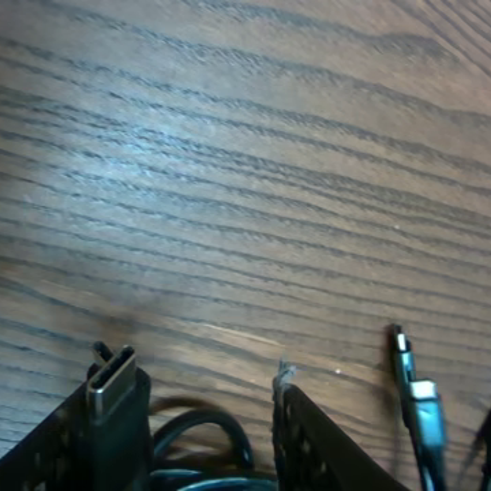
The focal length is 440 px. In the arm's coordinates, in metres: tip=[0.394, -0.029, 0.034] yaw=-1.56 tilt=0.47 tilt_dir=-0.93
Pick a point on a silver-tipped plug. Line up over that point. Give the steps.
Silver-tipped plug: at (413, 389)
Where the gripper would land: (140, 332)
Error right in the image ≈ 0.115 m
Error up in the image ≈ -0.040 m
Image right, in the arm's axes = (cos(yaw), sin(yaw)) = (cos(-1.56), sin(-1.56)) = (0.011, -1.000)
Image up, in the arm's axes = (-sin(yaw), cos(yaw)) = (1.000, 0.011)
Move = error right * image right + error up * image up = 0.115 * (0.011, -1.000) + (-0.040) * (1.000, 0.011) = (-0.039, -0.115) m
Target = tip + move = (0.394, -0.029) + (-0.039, -0.115) = (0.355, -0.144) m
Distance to move = sqrt((-0.039)^2 + (-0.115)^2) = 0.121 m
Lined up before the move (within 0.02 m)? 0.121 >= 0.02, so no
